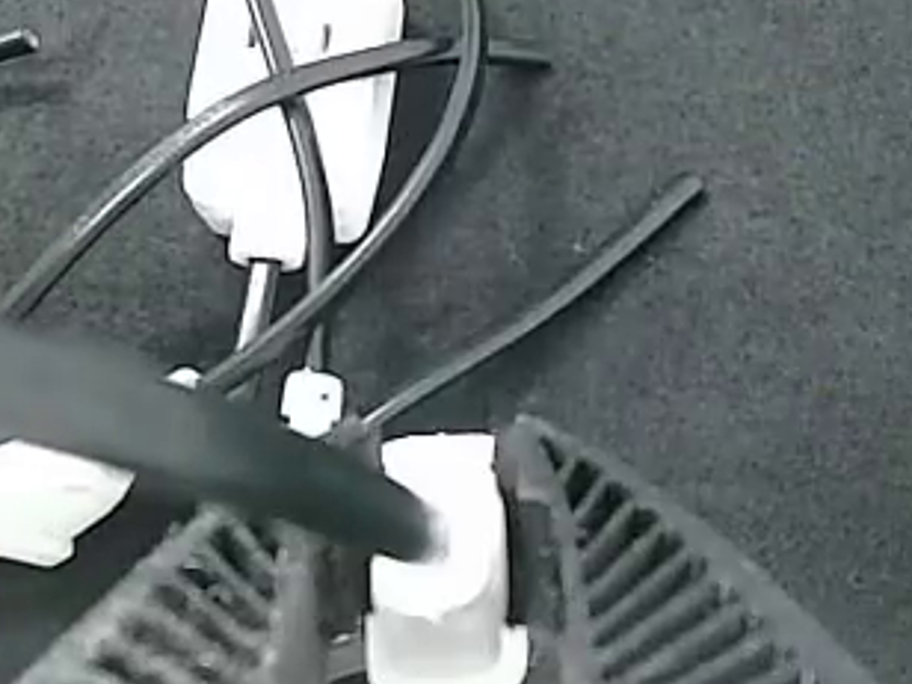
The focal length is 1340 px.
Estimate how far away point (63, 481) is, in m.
0.196
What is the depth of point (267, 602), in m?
0.104
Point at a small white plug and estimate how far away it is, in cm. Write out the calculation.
Position in the image: (430, 605)
Edge pixels: (371, 574), (507, 574)
Size in pixels = 507 - 371 = 136 px
True size: about 1.2 cm
Depth = focal length * true size / size in pixels = 1340 * 1.2 / 136 = 11.8 cm
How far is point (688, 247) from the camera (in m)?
0.225
